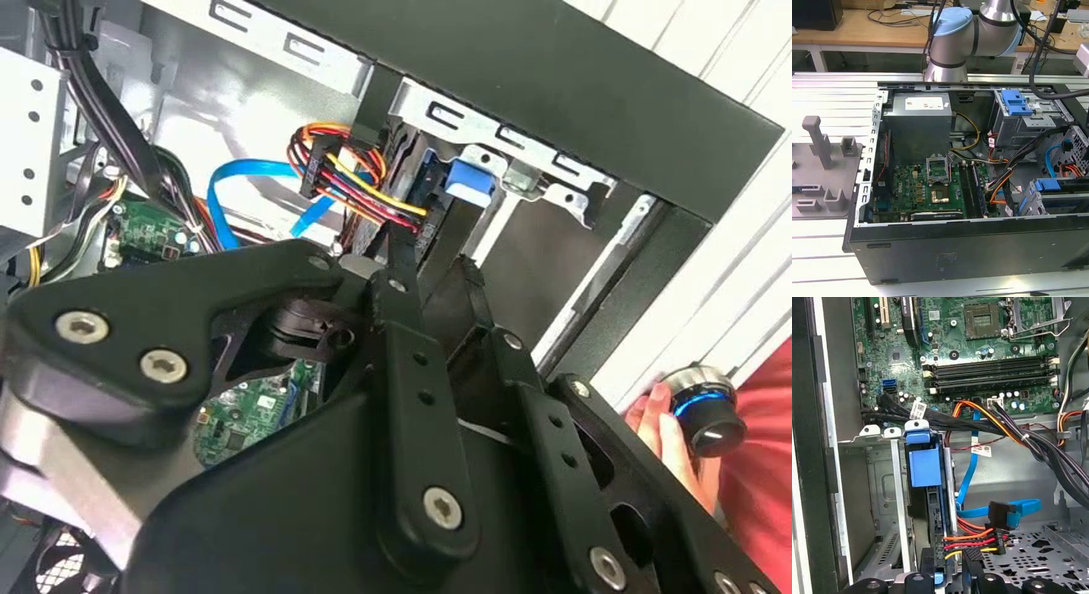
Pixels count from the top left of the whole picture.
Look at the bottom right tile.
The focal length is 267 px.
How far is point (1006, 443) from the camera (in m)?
0.346
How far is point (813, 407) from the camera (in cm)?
17.6
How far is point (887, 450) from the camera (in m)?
0.345
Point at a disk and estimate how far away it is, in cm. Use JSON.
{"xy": [932, 515], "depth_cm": 19.8}
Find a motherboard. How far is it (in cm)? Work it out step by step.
Pixel: (987, 335)
Endpoints: (857, 355), (1055, 355)
Size in the image = 1055 − 857 = 198 px
Physical size ≈ 24.3 cm
Distance = focal length × physical size / size in the image = 267 × 24.3 / 198 = 32.8 cm
